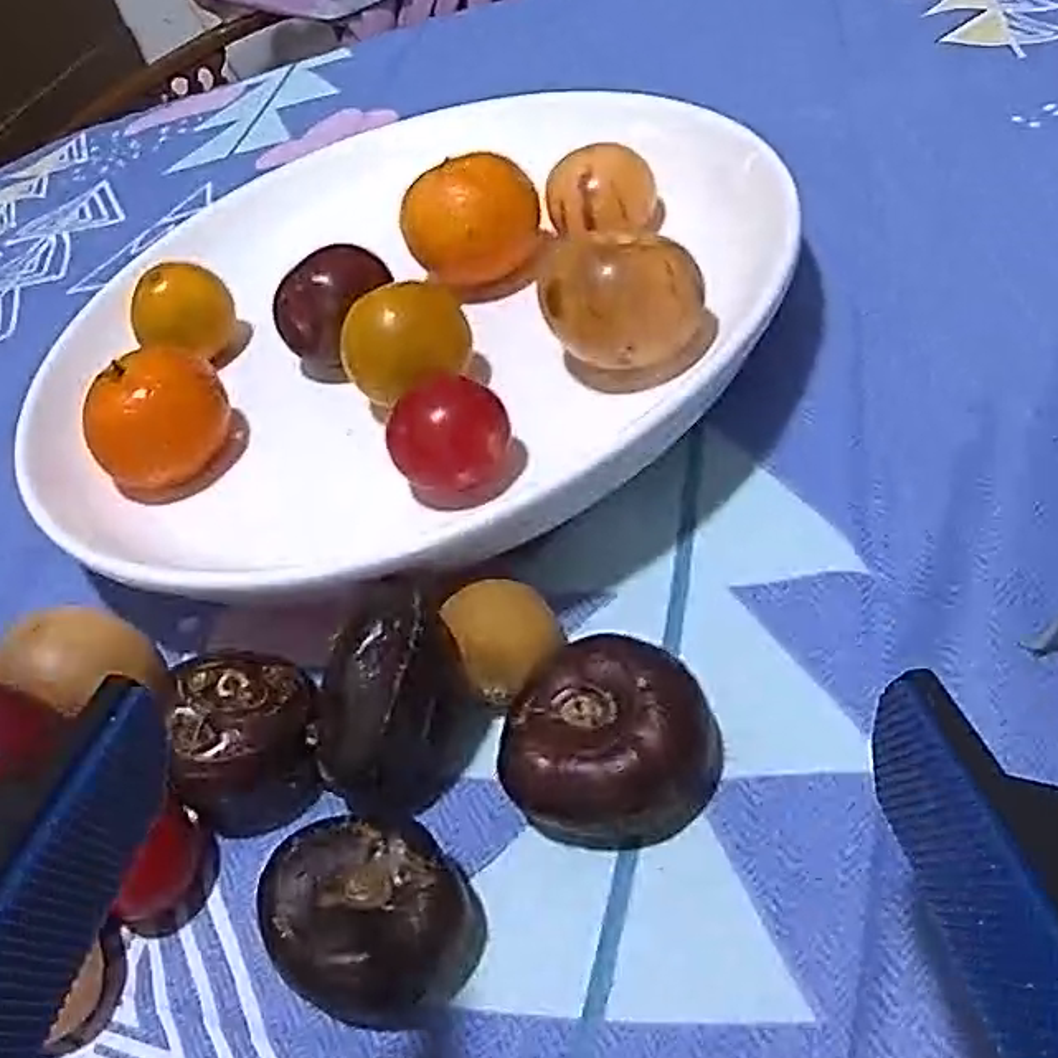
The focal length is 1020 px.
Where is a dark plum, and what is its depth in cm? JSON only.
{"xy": [330, 304], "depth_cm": 30.7}
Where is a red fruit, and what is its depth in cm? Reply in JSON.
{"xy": [449, 436], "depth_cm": 25.0}
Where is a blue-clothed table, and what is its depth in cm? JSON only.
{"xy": [933, 345], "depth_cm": 27.0}
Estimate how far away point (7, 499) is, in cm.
34.5
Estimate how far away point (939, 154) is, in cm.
34.8
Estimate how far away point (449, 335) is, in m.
0.284
